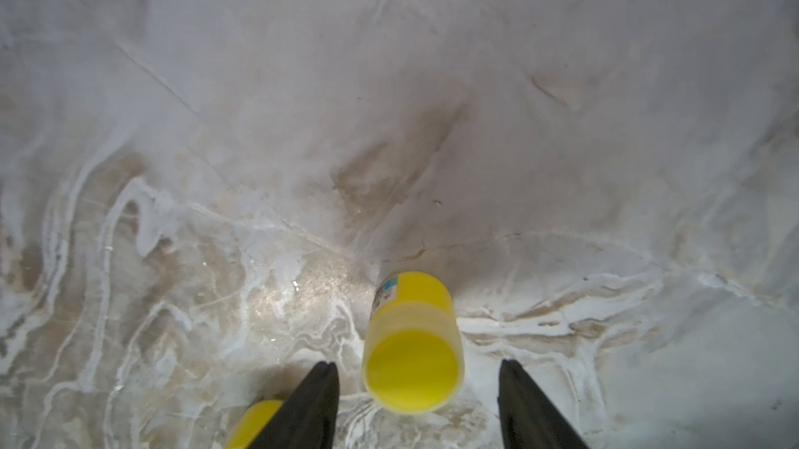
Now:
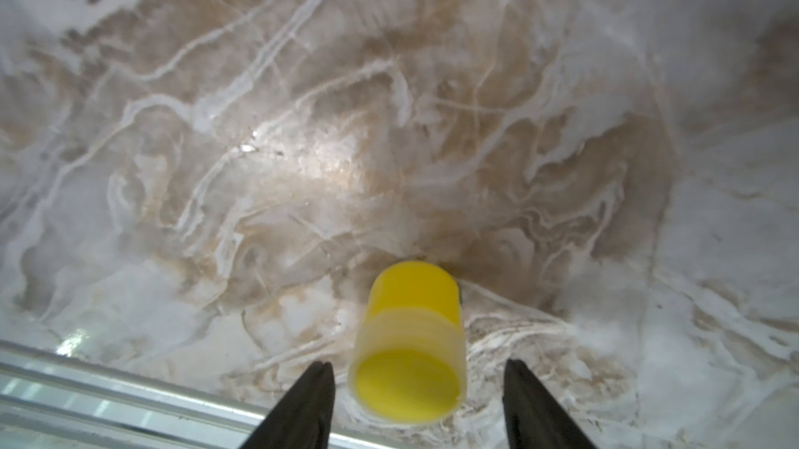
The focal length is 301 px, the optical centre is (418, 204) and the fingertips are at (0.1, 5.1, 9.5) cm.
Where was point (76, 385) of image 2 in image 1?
out of view
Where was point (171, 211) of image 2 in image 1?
out of view
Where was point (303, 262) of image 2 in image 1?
[194, 440]
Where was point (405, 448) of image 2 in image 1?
out of view
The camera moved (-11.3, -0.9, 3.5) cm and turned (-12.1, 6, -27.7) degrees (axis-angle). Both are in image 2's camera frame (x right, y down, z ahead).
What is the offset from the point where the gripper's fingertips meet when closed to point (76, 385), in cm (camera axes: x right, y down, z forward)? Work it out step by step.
Match in image 1: out of view, so can't triangulate
Depth ≈ 15.3 cm
Right of the camera ≈ -17.5 cm
Down from the camera ≈ 8.6 cm
From the fingertips = (right, down, depth) - fingertips = (-17.5, 8.6, 15.3) - (0.1, 5.1, 9.5) = (-17.6, 3.5, 5.8) cm
Would closing now pinch that exact spot? no
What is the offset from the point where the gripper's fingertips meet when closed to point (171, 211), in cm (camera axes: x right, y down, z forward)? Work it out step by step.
Match in image 1: out of view, so can't triangulate
Depth ≈ 10.4 cm
Right of the camera = (x - centre x) * depth / focal length = (171 - 418) * 10.4 / 301 = -8.5 cm
Down from the camera = (y - centre y) * depth / focal length = (211 - 204) * 10.4 / 301 = 0.2 cm
From the fingertips = (right, down, depth) - fingertips = (-8.5, 0.2, 10.4) - (0.1, 5.1, 9.5) = (-8.6, -4.9, 0.9) cm
Would closing now pinch that exact spot? no
